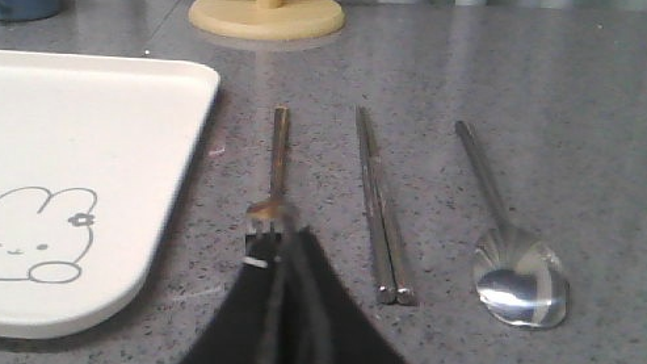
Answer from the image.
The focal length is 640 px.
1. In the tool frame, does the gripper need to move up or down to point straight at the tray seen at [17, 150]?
down
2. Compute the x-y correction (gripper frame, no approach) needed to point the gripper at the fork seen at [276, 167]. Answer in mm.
left by 3mm, down by 80mm
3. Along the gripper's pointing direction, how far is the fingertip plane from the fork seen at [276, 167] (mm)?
214mm
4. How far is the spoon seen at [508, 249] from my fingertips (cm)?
19.5cm
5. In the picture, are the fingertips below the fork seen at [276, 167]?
yes
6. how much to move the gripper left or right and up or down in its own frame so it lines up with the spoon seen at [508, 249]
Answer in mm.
right by 98mm, down by 85mm
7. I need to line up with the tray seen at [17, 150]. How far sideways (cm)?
left by 14.4cm
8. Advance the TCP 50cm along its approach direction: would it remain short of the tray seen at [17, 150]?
no
